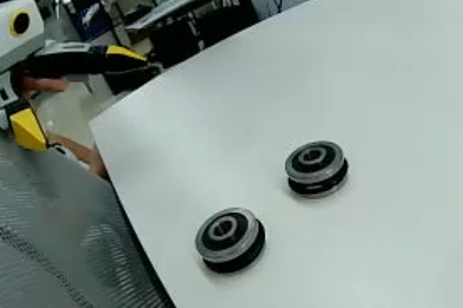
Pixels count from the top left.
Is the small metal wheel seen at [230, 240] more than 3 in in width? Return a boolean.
False
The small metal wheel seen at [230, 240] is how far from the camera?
10 in.
